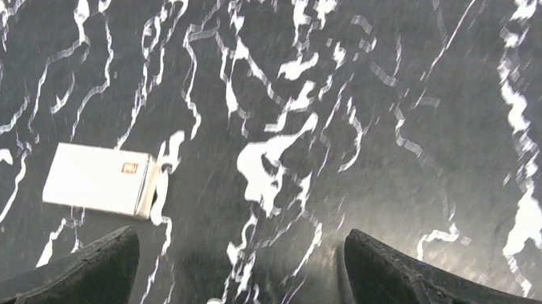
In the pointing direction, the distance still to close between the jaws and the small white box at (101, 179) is 3.8 cm.
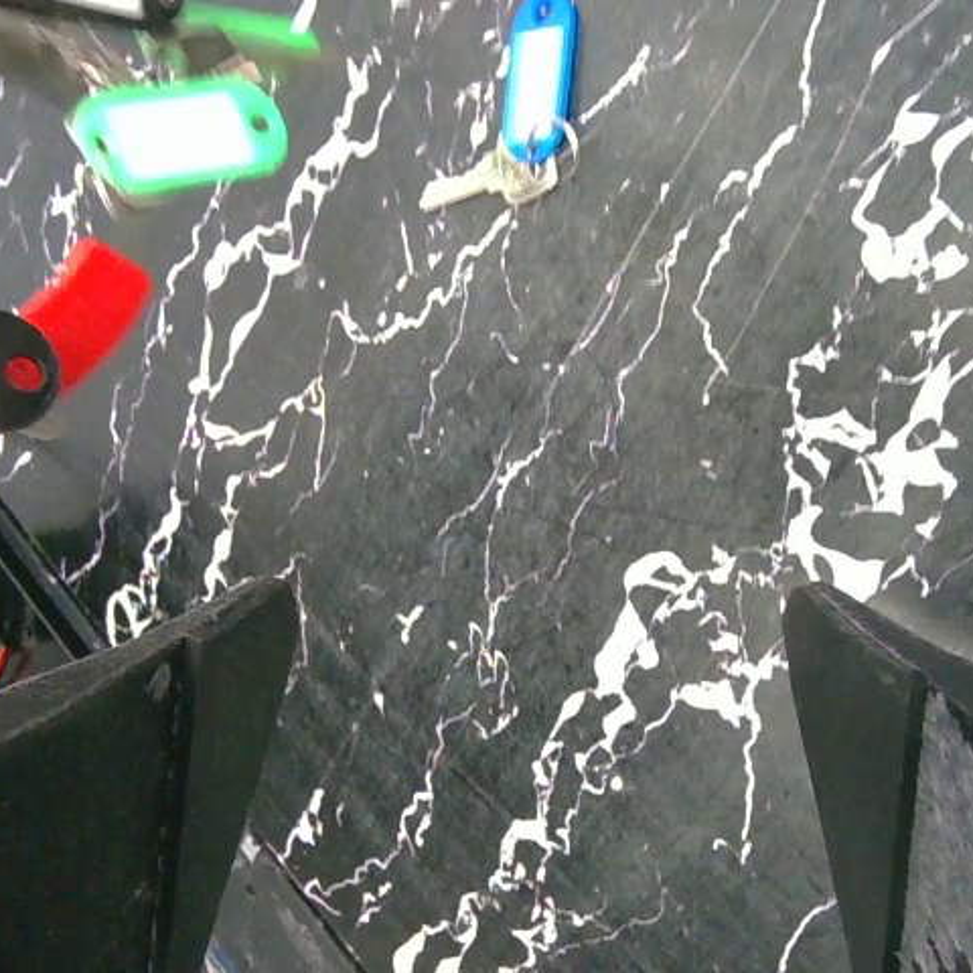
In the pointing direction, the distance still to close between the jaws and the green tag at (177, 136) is 9.3 cm.
